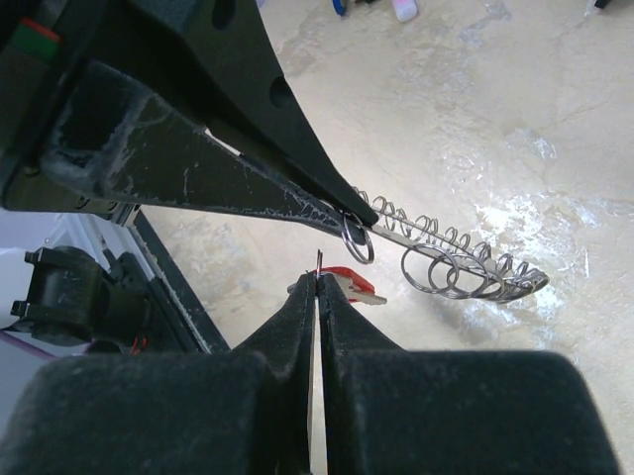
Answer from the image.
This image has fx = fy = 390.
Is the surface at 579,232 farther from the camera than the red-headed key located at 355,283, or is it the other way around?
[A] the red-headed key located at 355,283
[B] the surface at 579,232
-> B
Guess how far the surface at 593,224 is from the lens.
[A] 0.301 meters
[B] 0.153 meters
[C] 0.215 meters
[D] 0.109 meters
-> A
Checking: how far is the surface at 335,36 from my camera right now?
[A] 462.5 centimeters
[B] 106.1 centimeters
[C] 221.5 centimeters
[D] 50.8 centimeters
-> D
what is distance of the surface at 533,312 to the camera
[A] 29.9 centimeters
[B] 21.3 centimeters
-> A
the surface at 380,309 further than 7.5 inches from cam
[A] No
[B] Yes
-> B
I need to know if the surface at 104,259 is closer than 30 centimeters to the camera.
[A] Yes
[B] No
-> B
